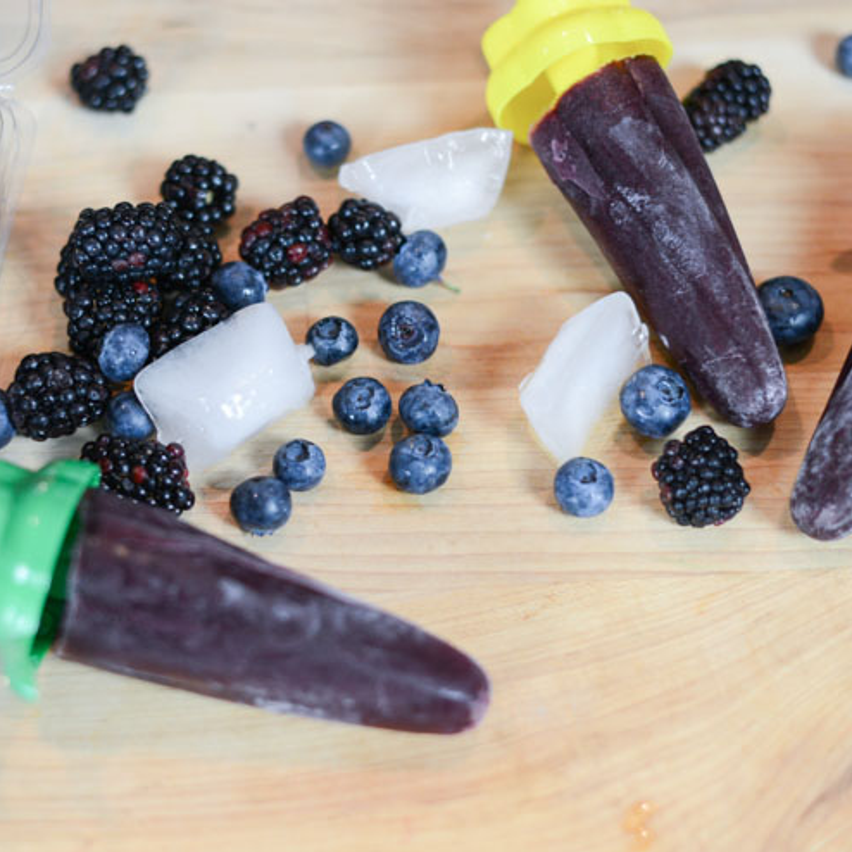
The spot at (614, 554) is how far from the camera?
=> 502 mm
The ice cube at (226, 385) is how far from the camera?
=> 504 mm
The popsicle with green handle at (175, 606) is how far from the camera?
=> 449 mm
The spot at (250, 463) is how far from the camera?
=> 515 mm
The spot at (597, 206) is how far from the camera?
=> 533 mm
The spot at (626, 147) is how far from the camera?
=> 525 mm
